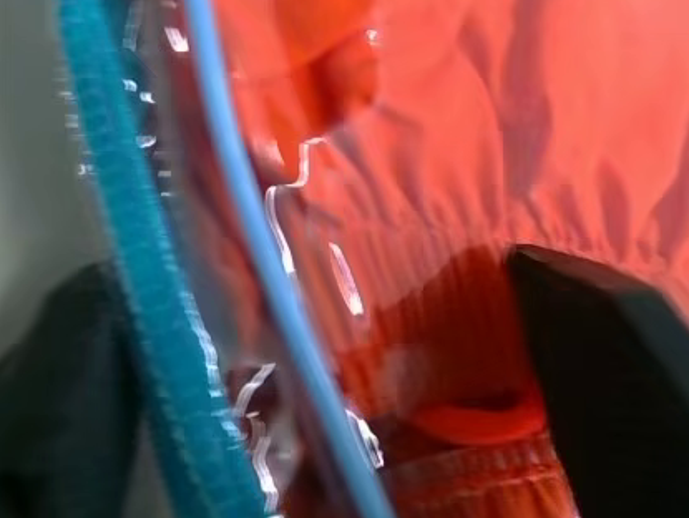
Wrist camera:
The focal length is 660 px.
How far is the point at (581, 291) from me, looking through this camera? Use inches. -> About 3.3 inches.
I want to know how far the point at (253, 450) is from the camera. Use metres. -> The depth is 0.082 metres.
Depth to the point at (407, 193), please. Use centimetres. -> About 10.0 centimetres from the camera.
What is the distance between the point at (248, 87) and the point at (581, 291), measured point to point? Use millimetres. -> ~50 millimetres
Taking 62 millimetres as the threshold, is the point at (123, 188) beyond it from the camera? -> Yes.
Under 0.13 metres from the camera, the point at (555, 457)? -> Yes.
